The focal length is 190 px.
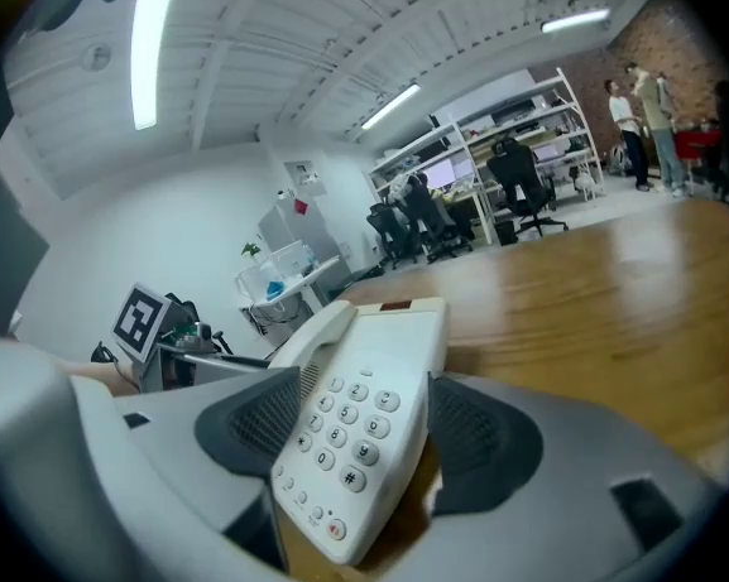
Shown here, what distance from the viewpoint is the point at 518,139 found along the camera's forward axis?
1.794 meters

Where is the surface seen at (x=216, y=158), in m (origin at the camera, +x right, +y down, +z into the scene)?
(-1.836, -1.608, 1.648)

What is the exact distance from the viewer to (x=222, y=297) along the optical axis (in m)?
1.726

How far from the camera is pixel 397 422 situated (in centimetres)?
11.1

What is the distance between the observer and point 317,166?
2.480m

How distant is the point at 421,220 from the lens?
2.050 meters

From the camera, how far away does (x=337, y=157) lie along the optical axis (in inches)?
117.62

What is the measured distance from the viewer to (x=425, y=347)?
0.143m

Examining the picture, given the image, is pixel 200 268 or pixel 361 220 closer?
pixel 200 268

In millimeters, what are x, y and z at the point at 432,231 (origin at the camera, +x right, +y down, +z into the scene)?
(789, -677, 2047)

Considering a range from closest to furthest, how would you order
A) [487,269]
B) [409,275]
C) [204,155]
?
[487,269], [409,275], [204,155]

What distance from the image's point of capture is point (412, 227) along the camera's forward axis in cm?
275.1

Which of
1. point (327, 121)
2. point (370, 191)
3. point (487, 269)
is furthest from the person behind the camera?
point (370, 191)

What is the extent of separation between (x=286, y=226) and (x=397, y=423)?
1.924m

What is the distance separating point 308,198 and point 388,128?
2.884m

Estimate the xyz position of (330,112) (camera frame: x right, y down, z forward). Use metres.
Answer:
(-0.568, -2.965, 2.372)

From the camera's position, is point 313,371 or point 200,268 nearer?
point 313,371

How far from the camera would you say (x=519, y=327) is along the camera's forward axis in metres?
0.171

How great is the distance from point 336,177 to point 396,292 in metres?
3.064

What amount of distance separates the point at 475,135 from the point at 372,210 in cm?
210.1

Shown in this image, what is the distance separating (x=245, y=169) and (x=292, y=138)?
87.9cm

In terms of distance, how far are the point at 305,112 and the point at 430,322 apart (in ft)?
10.784

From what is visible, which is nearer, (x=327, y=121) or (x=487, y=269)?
(x=487, y=269)
